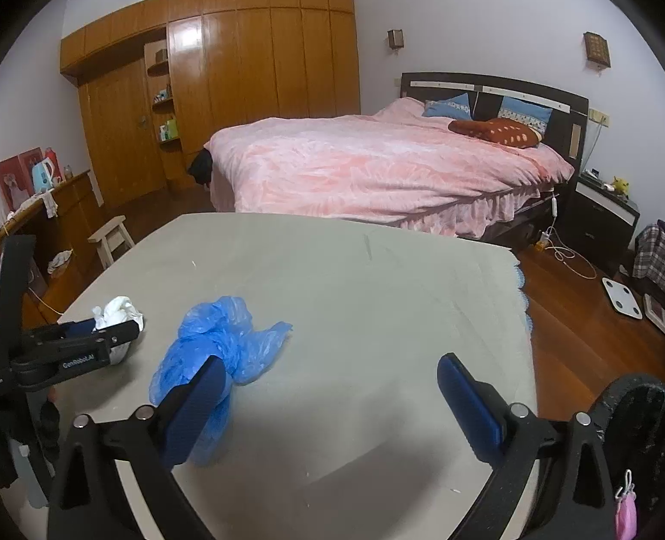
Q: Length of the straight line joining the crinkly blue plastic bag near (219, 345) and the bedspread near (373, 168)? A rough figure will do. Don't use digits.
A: fifty-five centimetres
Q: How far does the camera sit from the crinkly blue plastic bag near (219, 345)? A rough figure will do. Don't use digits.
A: sixteen centimetres
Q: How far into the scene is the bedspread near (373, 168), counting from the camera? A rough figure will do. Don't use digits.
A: fifty-nine centimetres
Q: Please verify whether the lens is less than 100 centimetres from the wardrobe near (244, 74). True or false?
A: false
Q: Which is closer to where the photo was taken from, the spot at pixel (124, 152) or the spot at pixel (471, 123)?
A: the spot at pixel (471, 123)
